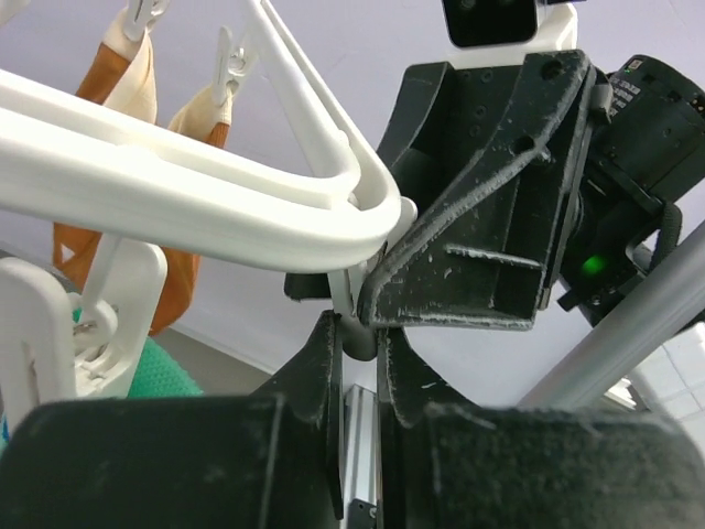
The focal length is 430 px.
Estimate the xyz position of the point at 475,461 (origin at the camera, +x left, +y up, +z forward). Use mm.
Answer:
(-9, -15, 33)

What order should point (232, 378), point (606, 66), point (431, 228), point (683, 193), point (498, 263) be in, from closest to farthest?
point (431, 228), point (498, 263), point (683, 193), point (606, 66), point (232, 378)

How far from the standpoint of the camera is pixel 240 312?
0.69 metres

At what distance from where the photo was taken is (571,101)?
5.68 inches

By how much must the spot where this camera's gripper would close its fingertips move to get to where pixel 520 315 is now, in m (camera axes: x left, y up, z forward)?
(-0.057, 0.001, 0.003)

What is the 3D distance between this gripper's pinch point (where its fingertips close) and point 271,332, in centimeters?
58.3

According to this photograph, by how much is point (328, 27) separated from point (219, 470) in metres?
0.56

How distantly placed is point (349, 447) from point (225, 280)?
32.7 centimetres

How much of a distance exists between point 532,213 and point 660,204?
4.70 inches

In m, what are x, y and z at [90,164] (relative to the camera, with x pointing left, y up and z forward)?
(0.043, 0.016, 0.068)

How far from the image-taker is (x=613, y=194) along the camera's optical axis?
22.9 centimetres

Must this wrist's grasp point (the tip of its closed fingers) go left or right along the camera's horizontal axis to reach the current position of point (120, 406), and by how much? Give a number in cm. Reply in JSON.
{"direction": "left", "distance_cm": 2.0}

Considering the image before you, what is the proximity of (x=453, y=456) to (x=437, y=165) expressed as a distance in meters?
0.15

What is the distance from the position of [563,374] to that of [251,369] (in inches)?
23.08

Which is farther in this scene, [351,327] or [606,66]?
[606,66]

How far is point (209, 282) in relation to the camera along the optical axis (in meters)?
0.67

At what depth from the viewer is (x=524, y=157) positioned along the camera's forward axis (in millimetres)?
140

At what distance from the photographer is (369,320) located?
0.11 m

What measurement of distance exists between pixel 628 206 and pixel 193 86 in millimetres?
510

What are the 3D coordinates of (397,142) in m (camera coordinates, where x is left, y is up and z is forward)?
(-0.015, 0.048, 0.168)

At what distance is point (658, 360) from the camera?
292 mm

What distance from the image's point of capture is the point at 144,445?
3.2 centimetres

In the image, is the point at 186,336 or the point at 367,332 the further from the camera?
the point at 186,336

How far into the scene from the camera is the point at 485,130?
169mm

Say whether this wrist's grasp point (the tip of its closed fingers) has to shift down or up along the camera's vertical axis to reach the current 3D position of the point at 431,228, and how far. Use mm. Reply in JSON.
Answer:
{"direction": "up", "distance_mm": 30}

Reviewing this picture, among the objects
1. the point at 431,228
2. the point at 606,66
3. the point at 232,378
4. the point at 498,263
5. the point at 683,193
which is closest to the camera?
the point at 431,228

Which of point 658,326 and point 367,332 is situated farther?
point 658,326
